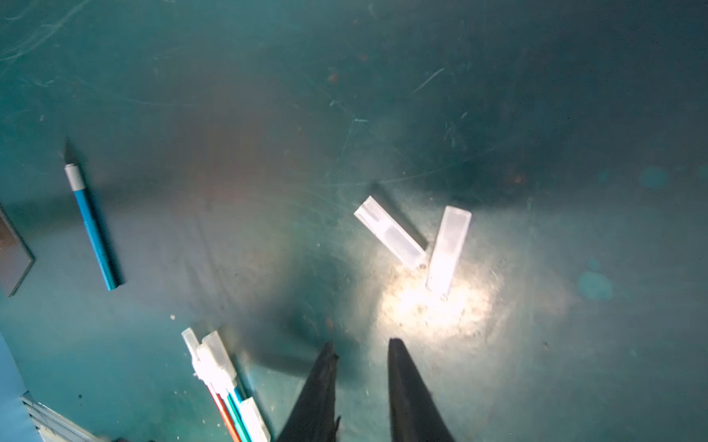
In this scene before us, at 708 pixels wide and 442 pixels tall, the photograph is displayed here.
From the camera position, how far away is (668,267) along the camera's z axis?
10.3 cm

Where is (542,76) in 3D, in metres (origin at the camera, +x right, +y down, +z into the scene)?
(0.072, -0.051, 0.099)

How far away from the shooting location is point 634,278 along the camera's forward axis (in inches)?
4.25

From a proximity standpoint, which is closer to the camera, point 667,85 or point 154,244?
point 667,85

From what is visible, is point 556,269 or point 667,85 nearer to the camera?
point 667,85

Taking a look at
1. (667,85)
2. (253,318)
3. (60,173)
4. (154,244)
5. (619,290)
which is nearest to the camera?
(667,85)

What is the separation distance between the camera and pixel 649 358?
0.115m

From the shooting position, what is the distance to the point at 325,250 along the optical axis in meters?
0.161

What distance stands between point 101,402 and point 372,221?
477 millimetres

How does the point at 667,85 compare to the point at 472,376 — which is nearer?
the point at 667,85

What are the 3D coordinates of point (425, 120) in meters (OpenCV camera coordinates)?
(0.032, -0.043, 0.119)

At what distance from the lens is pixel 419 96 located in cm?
11.7

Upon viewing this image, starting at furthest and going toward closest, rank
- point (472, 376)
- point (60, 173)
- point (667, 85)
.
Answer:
1. point (60, 173)
2. point (472, 376)
3. point (667, 85)

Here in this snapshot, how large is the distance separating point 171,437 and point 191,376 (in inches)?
4.83

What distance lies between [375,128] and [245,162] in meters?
0.085

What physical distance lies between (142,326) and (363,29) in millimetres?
319

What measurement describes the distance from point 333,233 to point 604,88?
13.0 centimetres

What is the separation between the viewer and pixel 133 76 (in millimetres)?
178

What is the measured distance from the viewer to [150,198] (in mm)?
209

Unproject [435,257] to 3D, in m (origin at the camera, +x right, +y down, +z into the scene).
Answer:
(0.040, 0.017, 0.133)

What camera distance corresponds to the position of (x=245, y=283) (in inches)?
7.75

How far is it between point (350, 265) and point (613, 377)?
131 millimetres

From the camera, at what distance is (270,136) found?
5.97 inches
